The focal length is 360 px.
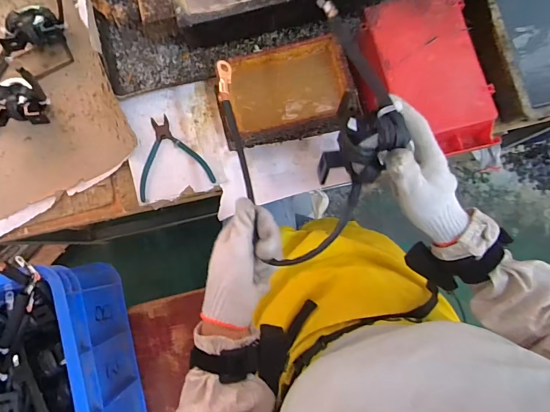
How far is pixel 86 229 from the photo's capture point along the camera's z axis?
1.33m

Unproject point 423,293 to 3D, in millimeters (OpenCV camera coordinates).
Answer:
(225, 132, 546)

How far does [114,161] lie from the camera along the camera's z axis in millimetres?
650

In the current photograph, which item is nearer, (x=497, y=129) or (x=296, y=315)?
(x=296, y=315)

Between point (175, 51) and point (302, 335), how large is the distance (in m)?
0.53

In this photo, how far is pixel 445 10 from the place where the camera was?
1.731 ft

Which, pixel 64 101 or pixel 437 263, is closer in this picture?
pixel 437 263

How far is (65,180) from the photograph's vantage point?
656mm

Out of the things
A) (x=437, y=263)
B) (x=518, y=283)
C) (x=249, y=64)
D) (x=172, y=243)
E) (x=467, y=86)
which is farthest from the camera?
(x=172, y=243)

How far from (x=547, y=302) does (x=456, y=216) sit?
12.3 centimetres

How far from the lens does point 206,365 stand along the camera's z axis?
39.2 centimetres

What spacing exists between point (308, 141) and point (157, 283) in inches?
43.53

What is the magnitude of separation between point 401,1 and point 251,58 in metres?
0.24

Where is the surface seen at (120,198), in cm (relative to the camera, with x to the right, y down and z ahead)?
(-27.8, -1.4, 65.0)

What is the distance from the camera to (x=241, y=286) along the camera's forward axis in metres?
0.39

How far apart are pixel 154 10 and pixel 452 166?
1.42 metres

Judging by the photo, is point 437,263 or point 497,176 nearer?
point 437,263

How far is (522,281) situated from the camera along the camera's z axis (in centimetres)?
37.1

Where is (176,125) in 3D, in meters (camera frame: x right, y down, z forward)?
(-0.172, -0.141, 0.634)

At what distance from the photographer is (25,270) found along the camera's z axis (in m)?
0.52

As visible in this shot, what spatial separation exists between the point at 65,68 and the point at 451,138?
685mm

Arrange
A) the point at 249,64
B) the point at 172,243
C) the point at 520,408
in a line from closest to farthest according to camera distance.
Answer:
the point at 520,408, the point at 249,64, the point at 172,243

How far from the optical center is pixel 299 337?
510mm
